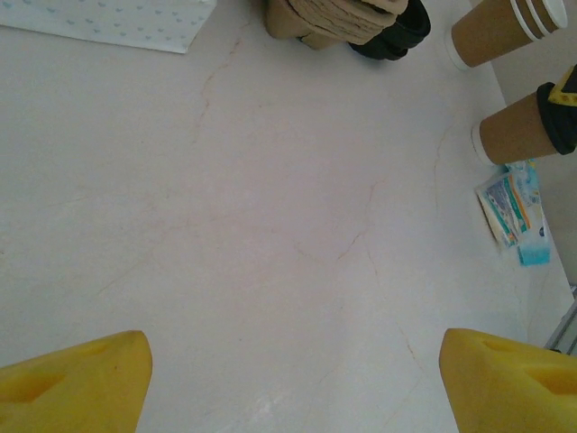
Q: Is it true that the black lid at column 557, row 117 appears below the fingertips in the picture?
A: No.
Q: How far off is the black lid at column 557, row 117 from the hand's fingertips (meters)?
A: Close to 0.437 metres.
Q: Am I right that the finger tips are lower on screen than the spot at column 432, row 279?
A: Yes.
